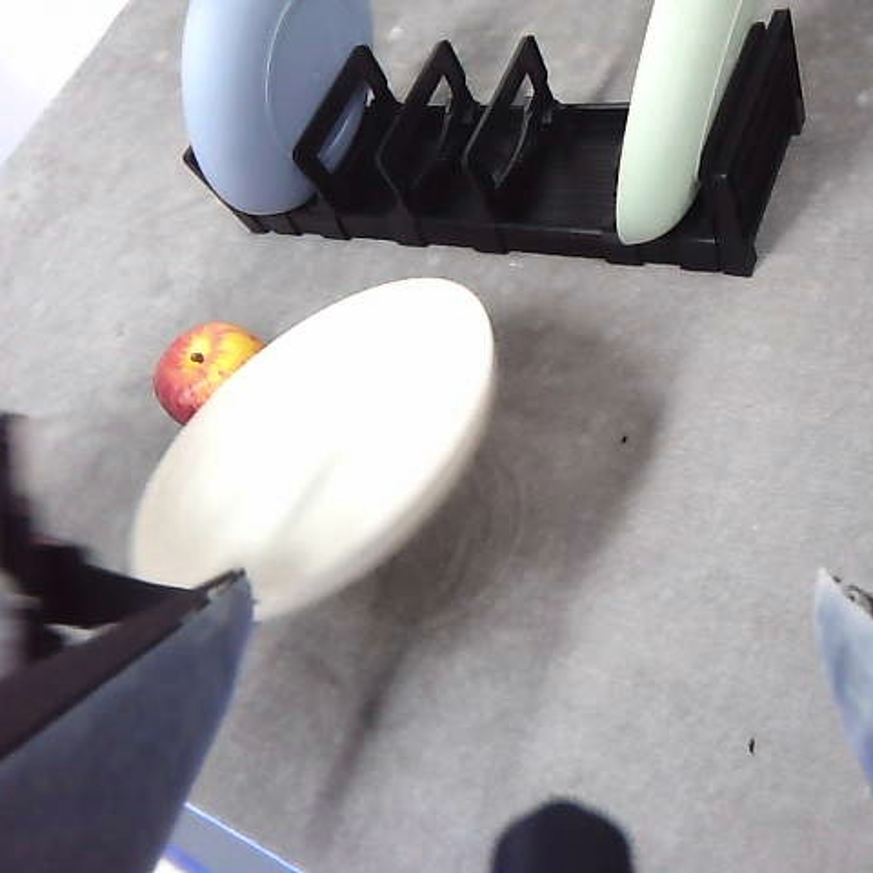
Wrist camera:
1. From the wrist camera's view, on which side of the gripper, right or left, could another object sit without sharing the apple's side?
Right
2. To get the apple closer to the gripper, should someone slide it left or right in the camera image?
Right
